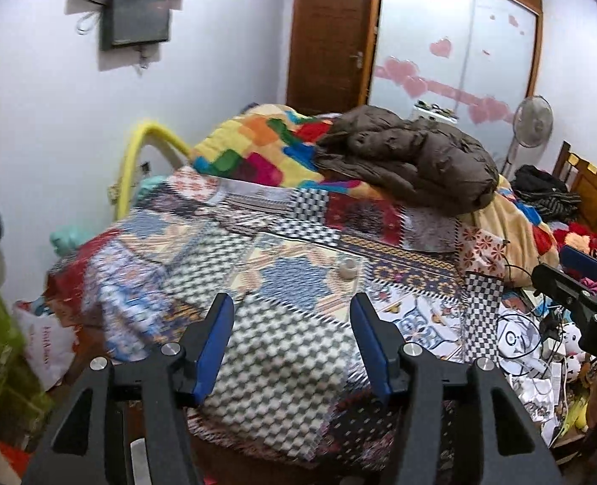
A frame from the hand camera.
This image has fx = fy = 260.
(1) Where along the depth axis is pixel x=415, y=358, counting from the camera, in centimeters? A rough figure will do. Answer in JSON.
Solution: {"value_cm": 7}
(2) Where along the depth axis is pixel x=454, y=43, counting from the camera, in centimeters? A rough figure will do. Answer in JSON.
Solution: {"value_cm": 137}
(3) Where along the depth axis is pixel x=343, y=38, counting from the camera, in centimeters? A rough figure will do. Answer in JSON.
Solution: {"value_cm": 209}
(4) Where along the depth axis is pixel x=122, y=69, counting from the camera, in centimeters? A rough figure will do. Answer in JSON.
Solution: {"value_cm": 81}
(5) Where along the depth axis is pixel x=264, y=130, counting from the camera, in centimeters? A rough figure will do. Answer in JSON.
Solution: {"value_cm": 85}
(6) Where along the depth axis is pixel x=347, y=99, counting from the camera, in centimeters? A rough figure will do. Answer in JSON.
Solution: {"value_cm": 253}
